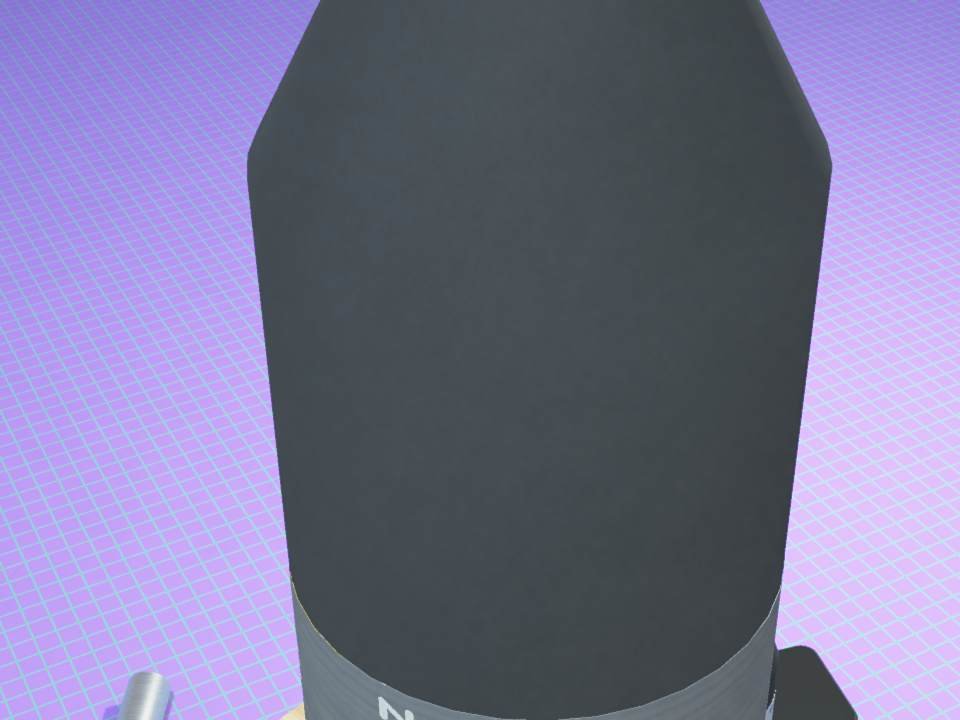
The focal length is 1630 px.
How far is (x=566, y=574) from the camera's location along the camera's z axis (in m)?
0.239

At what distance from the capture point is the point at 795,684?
1015mm

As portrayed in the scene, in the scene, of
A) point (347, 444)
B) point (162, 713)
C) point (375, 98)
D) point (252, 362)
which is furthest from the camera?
point (252, 362)

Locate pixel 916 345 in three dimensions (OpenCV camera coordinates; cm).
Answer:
(35.6, -1.2, 133.2)

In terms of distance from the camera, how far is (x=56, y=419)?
126.6cm

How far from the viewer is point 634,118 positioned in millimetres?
210

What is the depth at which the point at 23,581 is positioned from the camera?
111.5 cm

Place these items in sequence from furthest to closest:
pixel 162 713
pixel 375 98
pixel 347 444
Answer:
pixel 162 713, pixel 347 444, pixel 375 98

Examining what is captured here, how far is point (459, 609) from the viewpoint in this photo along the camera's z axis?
0.245m

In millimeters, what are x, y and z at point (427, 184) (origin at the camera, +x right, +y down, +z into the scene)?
(-7, -23, 213)

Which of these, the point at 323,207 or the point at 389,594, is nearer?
the point at 323,207

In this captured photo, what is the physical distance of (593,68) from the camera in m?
0.208

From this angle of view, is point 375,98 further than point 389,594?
No

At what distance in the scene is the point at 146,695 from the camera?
99.2cm

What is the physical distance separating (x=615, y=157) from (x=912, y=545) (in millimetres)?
976

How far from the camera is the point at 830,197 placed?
1534 mm

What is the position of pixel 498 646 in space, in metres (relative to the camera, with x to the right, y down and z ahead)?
(0.003, 0.043, 0.247)

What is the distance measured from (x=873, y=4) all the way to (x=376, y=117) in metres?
1.797

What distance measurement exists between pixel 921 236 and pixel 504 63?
132.7 cm

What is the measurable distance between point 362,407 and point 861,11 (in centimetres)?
176.9

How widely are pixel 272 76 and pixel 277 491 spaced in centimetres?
71.0

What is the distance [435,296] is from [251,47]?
167.3 centimetres

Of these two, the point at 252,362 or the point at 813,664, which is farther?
the point at 252,362
